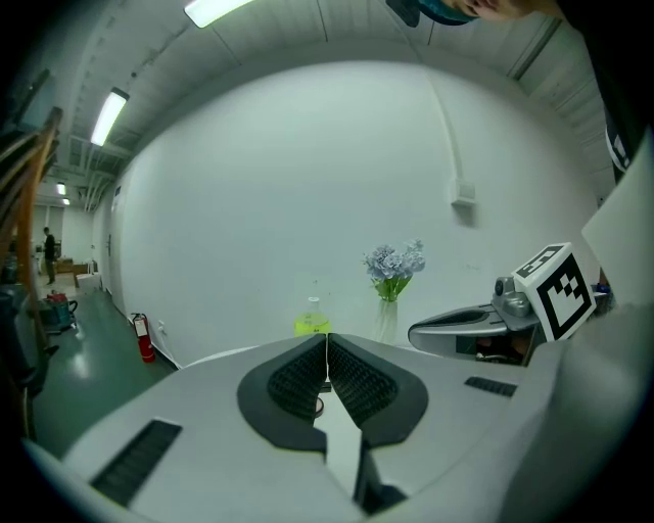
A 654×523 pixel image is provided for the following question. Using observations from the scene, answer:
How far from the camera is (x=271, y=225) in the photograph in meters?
0.591

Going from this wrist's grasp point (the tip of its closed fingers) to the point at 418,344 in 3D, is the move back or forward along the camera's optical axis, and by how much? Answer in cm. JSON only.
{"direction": "forward", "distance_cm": 2.4}

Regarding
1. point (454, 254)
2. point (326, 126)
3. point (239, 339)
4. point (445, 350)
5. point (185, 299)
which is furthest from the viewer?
point (185, 299)

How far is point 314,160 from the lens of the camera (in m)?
0.549

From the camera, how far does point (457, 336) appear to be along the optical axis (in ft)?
0.350

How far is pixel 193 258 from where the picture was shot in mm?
693

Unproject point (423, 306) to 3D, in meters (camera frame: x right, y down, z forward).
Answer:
(0.354, 0.174, 0.493)

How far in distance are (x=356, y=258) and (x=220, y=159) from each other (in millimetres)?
860

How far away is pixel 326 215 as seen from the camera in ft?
1.798

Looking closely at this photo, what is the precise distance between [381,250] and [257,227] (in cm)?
50.3

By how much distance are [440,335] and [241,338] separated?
0.800m

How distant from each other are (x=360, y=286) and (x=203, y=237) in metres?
0.790

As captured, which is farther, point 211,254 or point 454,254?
point 211,254

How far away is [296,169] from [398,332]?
2.444 feet

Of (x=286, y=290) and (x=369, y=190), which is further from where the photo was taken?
(x=286, y=290)

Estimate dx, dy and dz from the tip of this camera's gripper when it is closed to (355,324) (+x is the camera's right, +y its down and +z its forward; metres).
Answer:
(0.100, 0.189, 0.431)

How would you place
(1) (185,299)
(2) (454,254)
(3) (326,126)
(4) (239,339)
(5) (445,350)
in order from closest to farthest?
(5) (445,350) → (2) (454,254) → (3) (326,126) → (4) (239,339) → (1) (185,299)

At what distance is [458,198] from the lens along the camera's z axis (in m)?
0.417

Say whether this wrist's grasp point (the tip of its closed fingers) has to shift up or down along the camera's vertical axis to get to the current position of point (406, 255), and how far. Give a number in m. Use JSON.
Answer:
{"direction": "up", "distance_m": 0.060}

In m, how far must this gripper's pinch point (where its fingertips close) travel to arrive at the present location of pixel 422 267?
0.239

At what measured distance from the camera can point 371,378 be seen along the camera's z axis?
6.0cm

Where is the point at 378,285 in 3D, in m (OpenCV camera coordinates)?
(0.126, 0.063, 0.353)

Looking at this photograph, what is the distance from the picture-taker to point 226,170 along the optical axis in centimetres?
63.5

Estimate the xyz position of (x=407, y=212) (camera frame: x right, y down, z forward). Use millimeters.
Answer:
(286, -163, 494)

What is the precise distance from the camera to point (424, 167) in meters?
0.472

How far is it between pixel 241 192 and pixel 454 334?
80.2 centimetres

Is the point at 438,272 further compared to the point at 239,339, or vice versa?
the point at 239,339
